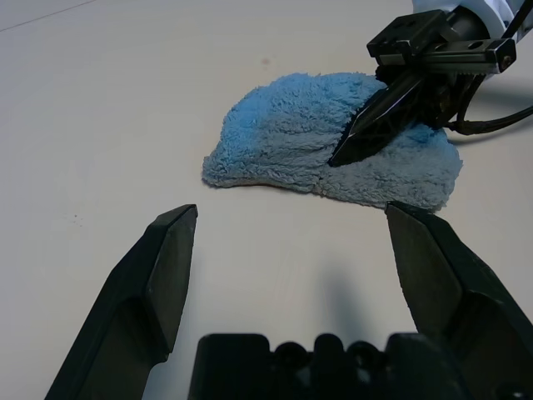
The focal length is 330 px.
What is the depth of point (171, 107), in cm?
27.9
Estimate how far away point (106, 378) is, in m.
0.064
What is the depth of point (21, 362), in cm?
13.2
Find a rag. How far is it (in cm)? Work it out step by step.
Location: (280, 137)
Edge pixels: (328, 197), (344, 72)
Apparent size = sqrt((344 - 328)^2 + (197 - 72)^2) = 126 px
Actual size: about 7.8 cm
Depth = focal length * actual size / apparent size = 330 * 7.8 / 126 = 20.4 cm
